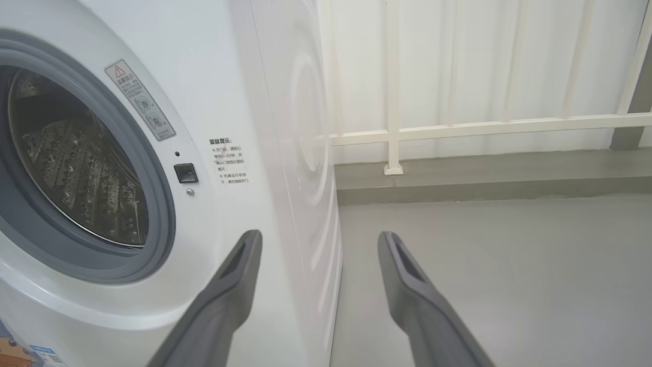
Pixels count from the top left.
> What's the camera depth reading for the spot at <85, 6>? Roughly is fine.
About 243 millimeters
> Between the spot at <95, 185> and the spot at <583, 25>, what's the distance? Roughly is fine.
About 1441 millimeters
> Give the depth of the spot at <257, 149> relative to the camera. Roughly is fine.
About 276 millimeters
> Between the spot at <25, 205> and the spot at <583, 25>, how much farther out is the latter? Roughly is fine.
About 562 millimeters
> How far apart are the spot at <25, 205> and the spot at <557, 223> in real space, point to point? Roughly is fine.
About 1286 millimeters
